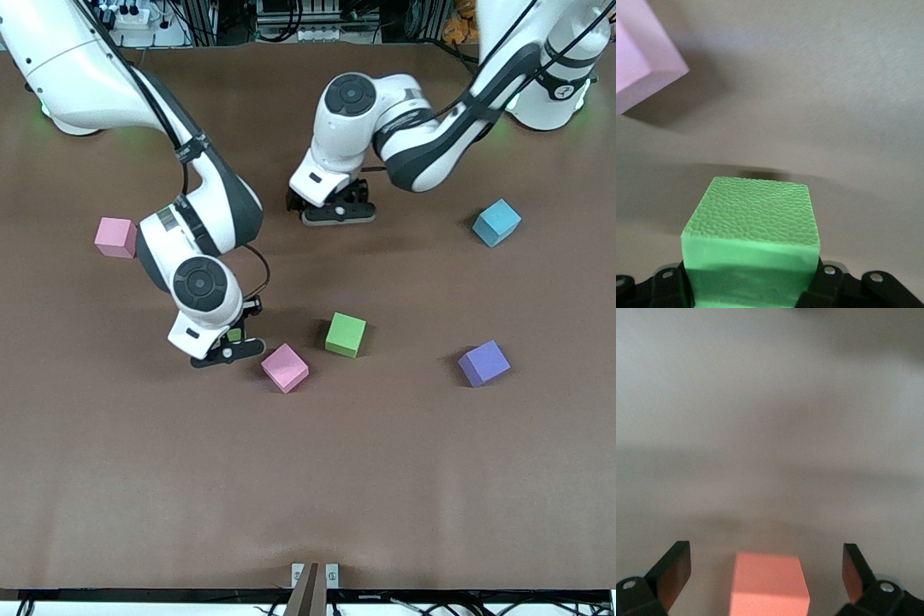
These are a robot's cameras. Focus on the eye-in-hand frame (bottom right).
Moving forward 50 millimetres along where it's aimed, does the hand stay short of the orange block seen at (x=767, y=583)? no
I'm the arm. In my wrist camera, how far is the orange block seen at (x=767, y=583) above or below where I'm pointing, in millimeters? down: 37 millimetres
